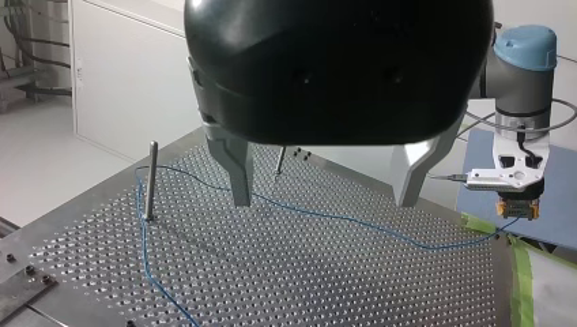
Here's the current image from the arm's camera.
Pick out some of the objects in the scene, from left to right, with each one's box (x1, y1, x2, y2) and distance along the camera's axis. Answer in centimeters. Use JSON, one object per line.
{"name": "metal rod", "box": [0, 67, 37, 90], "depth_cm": 212.3}
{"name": "metal rod", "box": [0, 217, 19, 238], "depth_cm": 68.3}
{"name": "white cabinet", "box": [72, 0, 201, 159], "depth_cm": 181.7}
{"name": "metal rod", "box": [144, 140, 158, 221], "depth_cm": 74.2}
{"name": "green tape", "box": [461, 213, 497, 234], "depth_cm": 99.0}
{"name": "green tape", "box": [512, 240, 535, 327], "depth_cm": 81.3}

